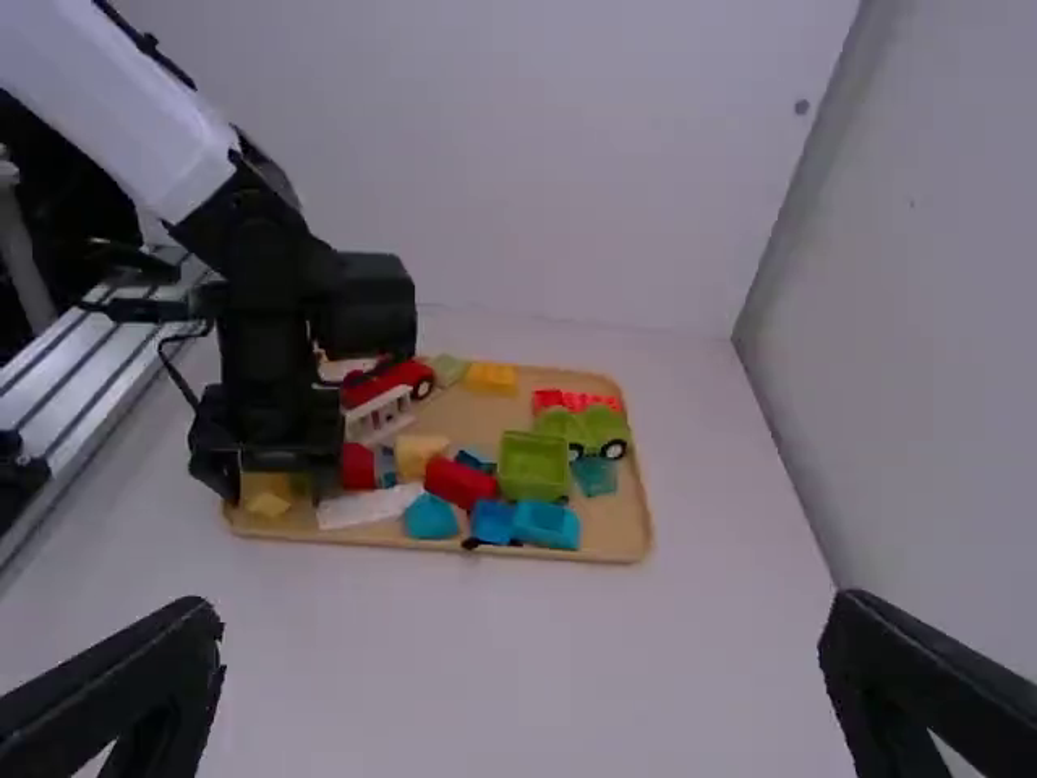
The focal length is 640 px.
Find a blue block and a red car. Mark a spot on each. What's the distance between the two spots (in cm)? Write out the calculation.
Blue block: at (430, 519), depth ≈ 53.6 cm
Red car: at (362, 384), depth ≈ 65.4 cm
Gap in the image plane ≈ 14.4 cm
Depth gap = 65.4 − 53.6 = 11.8 cm
Total distance = √(gap in the image plane² + depth gap²) = √(14.4² + 11.8²) = 18.6 cm
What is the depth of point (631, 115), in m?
0.70
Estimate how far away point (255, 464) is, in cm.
45.6
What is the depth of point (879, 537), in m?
0.56
